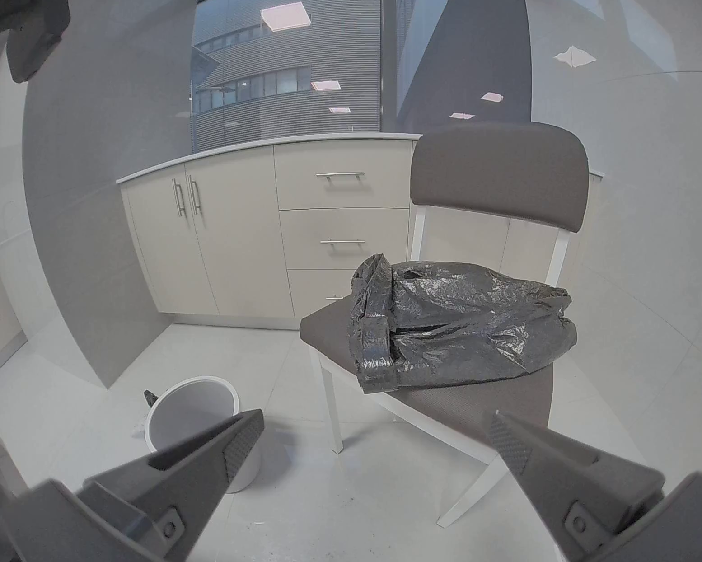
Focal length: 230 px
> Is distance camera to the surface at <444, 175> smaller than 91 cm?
Yes
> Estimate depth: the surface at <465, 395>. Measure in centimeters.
22.5 cm
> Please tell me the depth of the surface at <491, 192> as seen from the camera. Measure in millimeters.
413 mm
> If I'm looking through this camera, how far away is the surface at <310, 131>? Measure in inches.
45.6 in
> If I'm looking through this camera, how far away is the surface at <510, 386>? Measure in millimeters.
223 mm
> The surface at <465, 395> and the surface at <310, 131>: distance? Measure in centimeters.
137.4 cm
